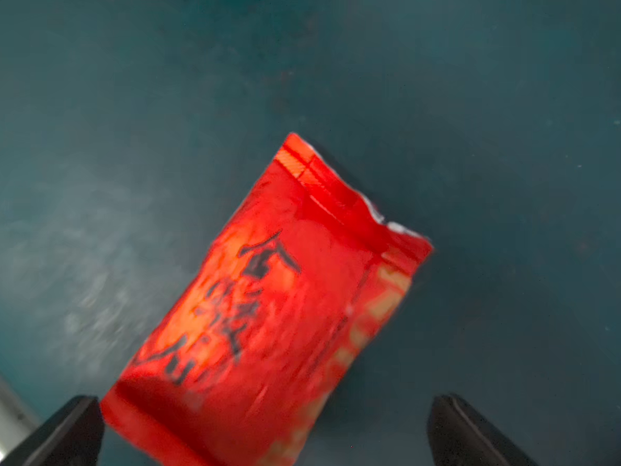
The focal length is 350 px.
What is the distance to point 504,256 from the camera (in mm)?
147

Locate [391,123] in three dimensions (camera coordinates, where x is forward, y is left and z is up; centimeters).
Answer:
(13.9, -2.9, 3.9)

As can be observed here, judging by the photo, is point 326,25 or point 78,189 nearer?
point 78,189

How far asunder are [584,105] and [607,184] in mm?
30

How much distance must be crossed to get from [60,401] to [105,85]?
10.5 cm

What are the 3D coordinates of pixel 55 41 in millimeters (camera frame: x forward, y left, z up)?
(113, 93, 65)

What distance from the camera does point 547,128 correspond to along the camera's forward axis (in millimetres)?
153

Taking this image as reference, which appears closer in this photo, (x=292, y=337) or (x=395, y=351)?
(x=292, y=337)

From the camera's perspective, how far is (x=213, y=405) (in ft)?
0.32

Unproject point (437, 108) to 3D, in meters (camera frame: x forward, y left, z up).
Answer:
(0.143, -0.047, 0.045)

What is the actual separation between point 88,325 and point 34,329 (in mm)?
18

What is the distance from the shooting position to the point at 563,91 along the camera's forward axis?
155 mm

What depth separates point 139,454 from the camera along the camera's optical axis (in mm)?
115

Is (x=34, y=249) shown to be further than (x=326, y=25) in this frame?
No

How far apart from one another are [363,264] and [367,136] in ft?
0.17

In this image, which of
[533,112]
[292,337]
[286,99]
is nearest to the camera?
[292,337]

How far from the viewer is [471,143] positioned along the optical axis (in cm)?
14.6

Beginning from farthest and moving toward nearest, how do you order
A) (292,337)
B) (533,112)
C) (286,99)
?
(533,112) > (286,99) > (292,337)

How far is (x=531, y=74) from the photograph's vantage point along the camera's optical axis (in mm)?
152

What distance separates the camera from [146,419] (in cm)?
9.4

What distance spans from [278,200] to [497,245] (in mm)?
90

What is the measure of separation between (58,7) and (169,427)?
14.0 centimetres

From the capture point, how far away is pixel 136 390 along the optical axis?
0.09 meters
